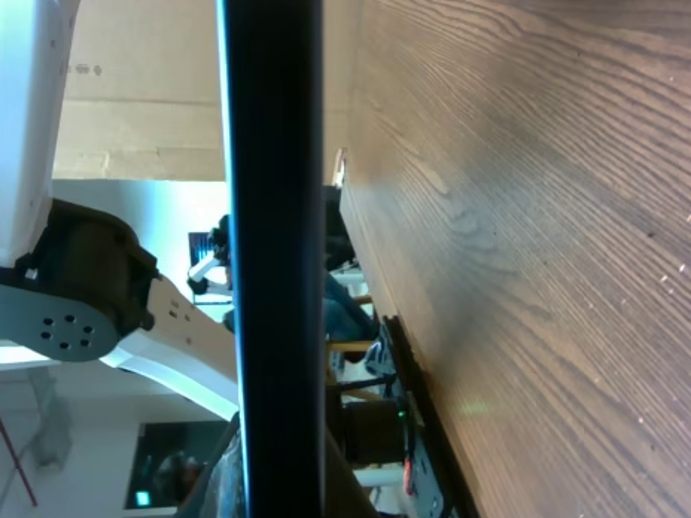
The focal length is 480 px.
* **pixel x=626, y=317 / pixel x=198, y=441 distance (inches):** 185.5
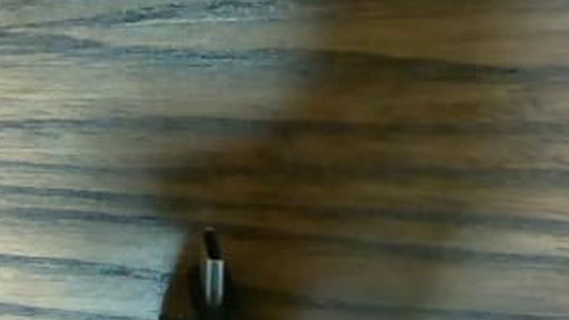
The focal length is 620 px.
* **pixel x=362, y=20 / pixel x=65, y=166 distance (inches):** 1.8
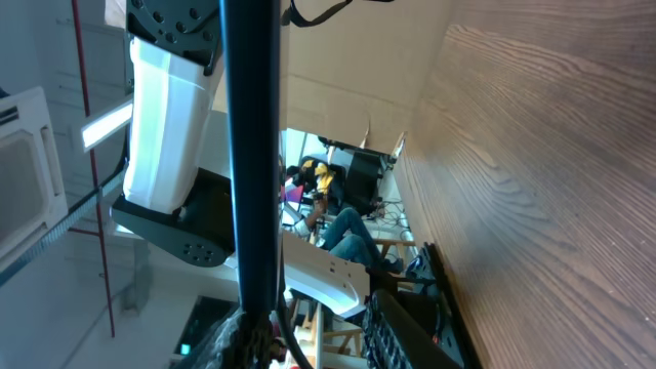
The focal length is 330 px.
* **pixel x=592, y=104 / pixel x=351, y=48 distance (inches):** 23.7
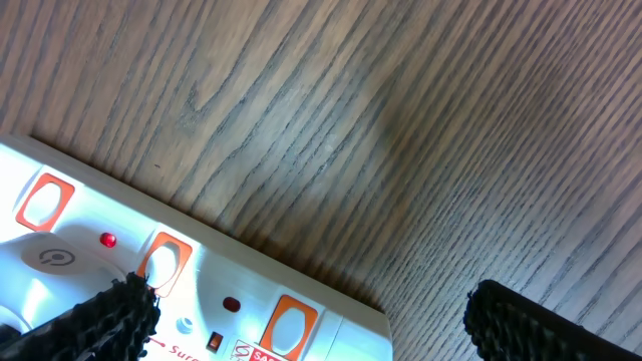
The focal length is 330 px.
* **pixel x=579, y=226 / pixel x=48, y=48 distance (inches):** 9.3
